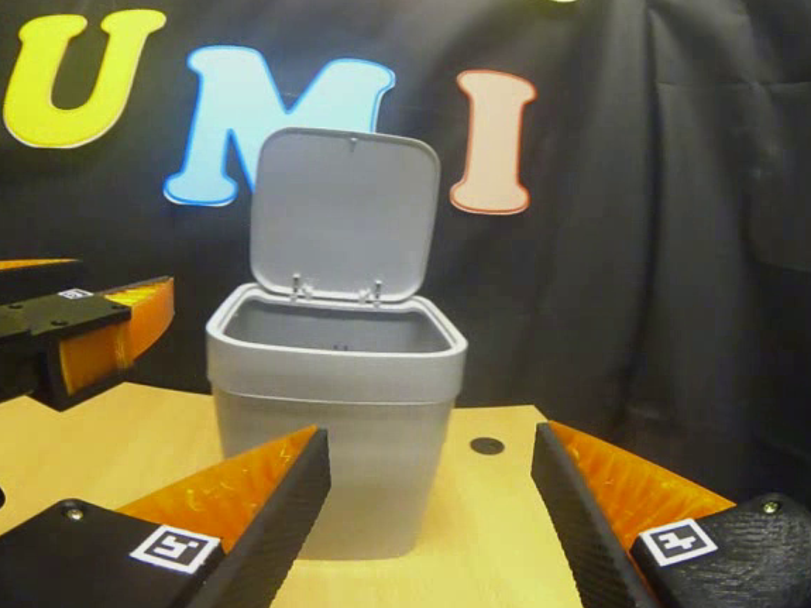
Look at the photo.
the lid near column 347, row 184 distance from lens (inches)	17.8
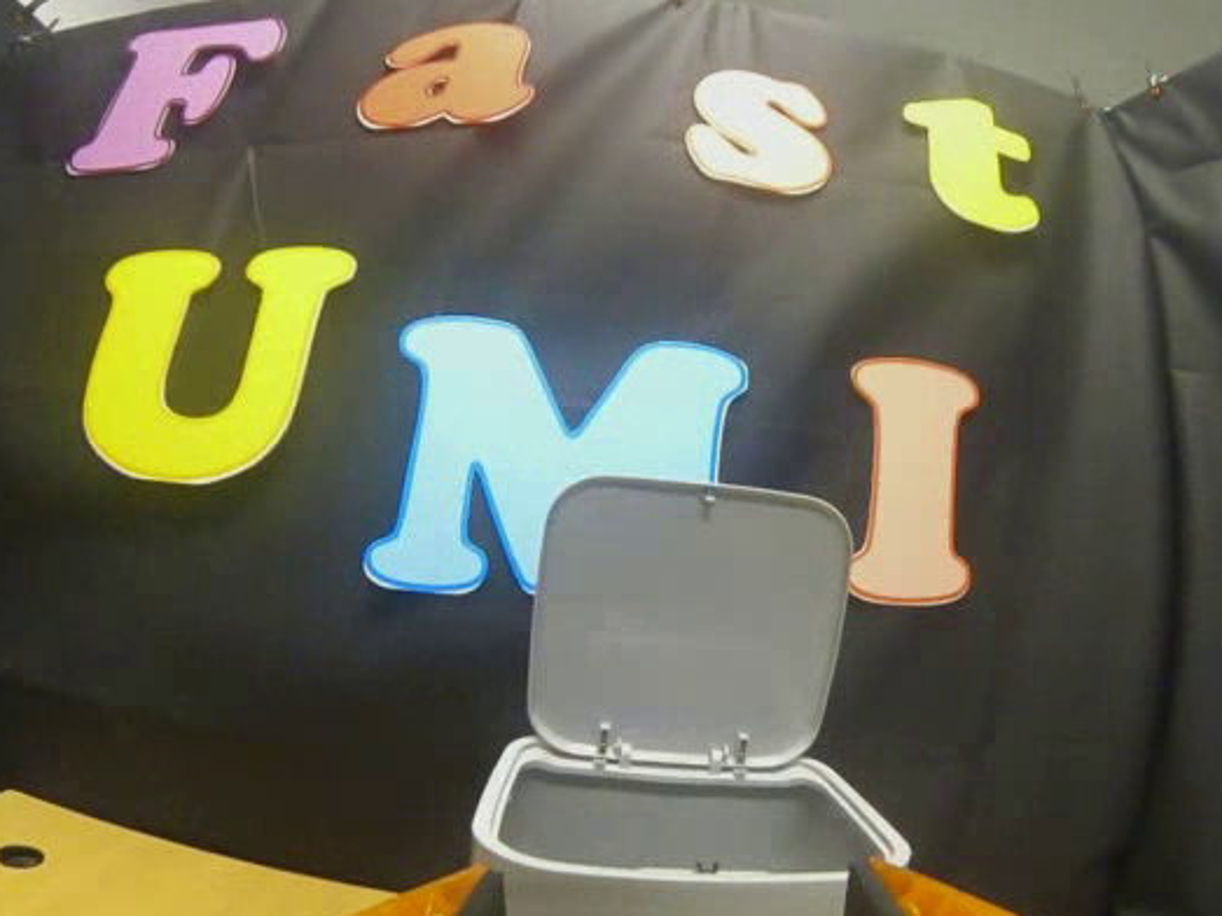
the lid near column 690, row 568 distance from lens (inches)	17.3
